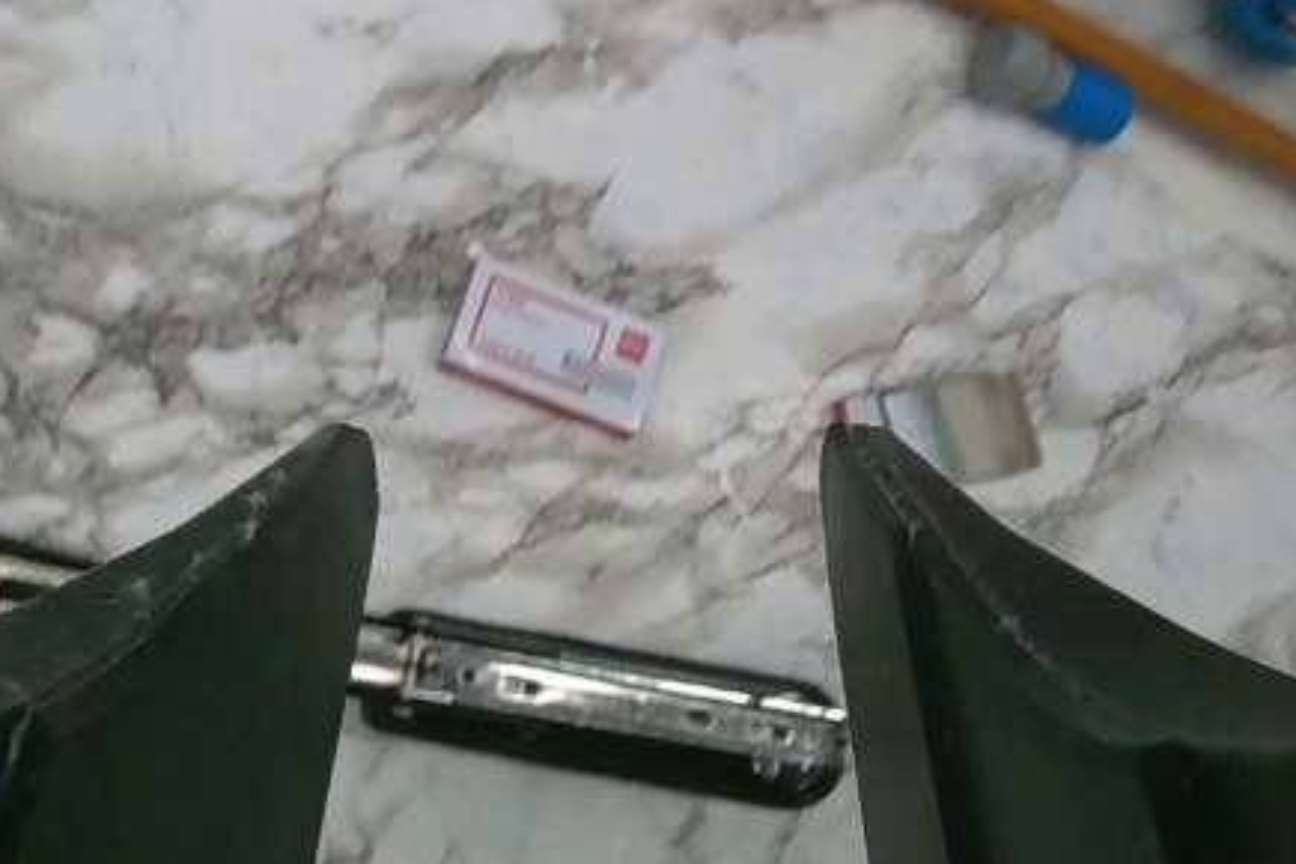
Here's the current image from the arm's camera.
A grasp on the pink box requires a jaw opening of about 0.04m.
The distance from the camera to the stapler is 0.38m.
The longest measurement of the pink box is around 0.07m.
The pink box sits 0.43m from the camera.
